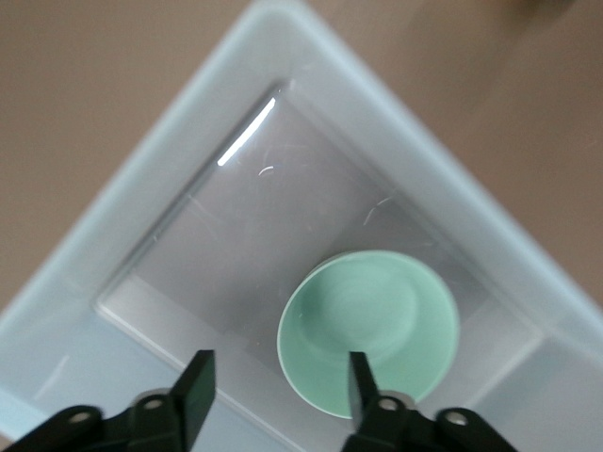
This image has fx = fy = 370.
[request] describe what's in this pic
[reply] A light green bowl sits inside a translucent plastic bin on a brown surface, with two black gripper fingers at the bottom edge.
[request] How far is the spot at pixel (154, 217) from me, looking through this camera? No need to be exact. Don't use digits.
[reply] Twenty-five centimetres.
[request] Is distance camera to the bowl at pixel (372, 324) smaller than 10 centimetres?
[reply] No.
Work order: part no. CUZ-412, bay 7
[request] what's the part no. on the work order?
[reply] The part number is CUZ-412.
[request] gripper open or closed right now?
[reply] The gripper is open, with a wide gap between its fingers.
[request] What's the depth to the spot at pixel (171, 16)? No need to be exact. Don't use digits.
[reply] Twenty-three centimetres.
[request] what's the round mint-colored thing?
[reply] It's a bowl.
